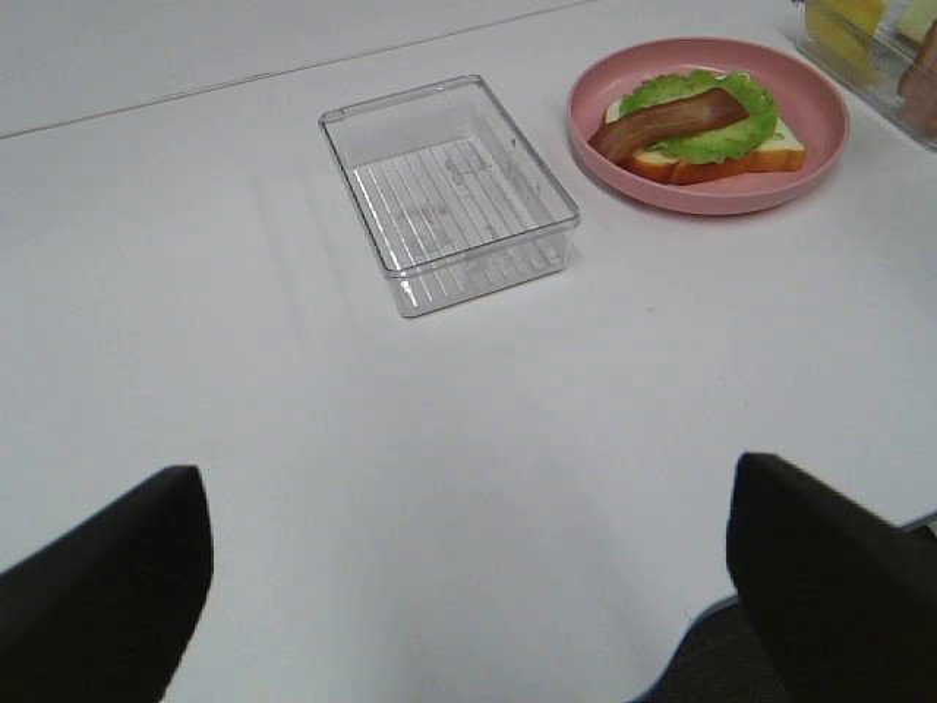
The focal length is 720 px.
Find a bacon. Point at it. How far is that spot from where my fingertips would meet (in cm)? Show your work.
Where the fingertips would meet: pixel (465, 509), depth ≈ 12.1 cm
Bacon: pixel (713, 109), depth ≈ 55.0 cm
Forward = object depth − fingertip depth = 55.0 − 12.1 = 42.9 cm
Right of the fingertips ≈ 18.8 cm
Down from the fingertips ≈ -19.1 cm
Straight-line distance = √(forward² + right² + down²) = √(42.9² + 18.8² + (-19.1)²) = 50.6 cm
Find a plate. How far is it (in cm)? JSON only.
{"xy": [811, 103], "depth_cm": 57.4}
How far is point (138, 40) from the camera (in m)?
0.737
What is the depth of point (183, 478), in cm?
11.0
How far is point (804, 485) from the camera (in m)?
0.104
